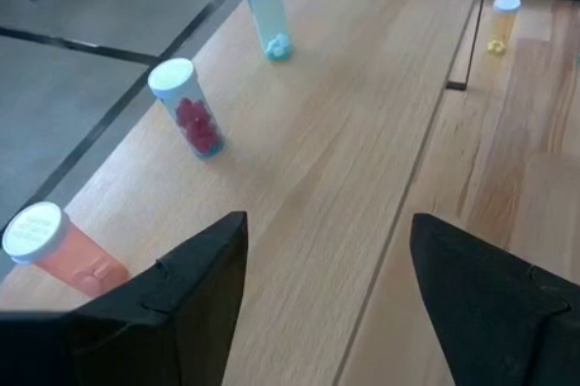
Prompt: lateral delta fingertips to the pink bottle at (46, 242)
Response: 0.118 m to the left

